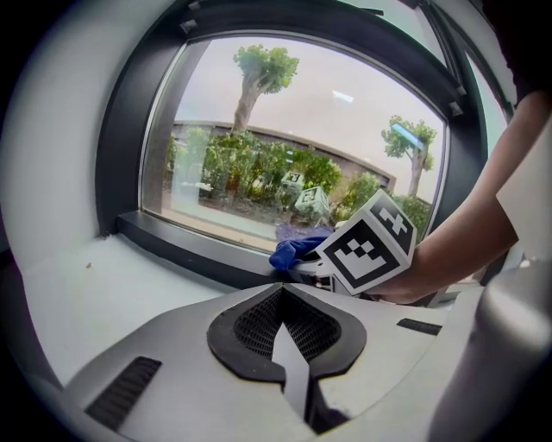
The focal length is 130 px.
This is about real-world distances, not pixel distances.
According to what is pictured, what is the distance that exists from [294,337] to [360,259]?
0.088 meters

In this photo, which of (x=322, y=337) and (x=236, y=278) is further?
(x=236, y=278)

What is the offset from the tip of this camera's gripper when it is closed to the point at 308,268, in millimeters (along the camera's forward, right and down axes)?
(71, 35, 18)

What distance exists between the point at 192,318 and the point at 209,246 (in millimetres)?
229

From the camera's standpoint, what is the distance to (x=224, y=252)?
251 millimetres

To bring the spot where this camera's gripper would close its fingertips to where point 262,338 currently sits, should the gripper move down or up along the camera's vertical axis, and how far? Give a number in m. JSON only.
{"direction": "down", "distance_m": 0.033}

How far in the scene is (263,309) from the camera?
0.077 m

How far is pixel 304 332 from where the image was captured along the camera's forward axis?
7.3 cm

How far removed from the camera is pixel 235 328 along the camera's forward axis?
0.050 metres

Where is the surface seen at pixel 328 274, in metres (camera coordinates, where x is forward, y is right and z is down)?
(0.138, 0.056, 0.064)

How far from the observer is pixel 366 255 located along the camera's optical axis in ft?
0.321

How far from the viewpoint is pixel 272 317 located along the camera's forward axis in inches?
3.37

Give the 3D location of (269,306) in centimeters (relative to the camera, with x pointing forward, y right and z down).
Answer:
(8.4, -0.7, 6.4)

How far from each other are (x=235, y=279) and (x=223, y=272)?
2.6 cm

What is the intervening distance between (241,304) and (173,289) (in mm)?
212

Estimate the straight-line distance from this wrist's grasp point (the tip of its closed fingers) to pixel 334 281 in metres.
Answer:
0.061

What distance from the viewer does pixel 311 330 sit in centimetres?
6.7

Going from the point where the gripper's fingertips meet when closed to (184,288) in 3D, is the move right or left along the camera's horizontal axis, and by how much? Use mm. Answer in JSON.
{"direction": "left", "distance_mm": 182}

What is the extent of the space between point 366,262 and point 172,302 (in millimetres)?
279

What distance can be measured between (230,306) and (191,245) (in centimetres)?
22.6

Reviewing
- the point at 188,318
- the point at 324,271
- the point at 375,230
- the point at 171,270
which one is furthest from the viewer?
the point at 171,270

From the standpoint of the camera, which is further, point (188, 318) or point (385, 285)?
point (385, 285)

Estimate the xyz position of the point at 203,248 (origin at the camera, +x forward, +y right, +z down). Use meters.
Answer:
(0.240, -0.156, 0.059)

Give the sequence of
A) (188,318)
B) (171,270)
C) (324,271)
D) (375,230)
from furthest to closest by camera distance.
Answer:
1. (171,270)
2. (324,271)
3. (375,230)
4. (188,318)

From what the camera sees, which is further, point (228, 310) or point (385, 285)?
point (385, 285)

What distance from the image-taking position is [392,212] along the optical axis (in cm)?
9.8

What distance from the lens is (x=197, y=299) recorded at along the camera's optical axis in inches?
7.13
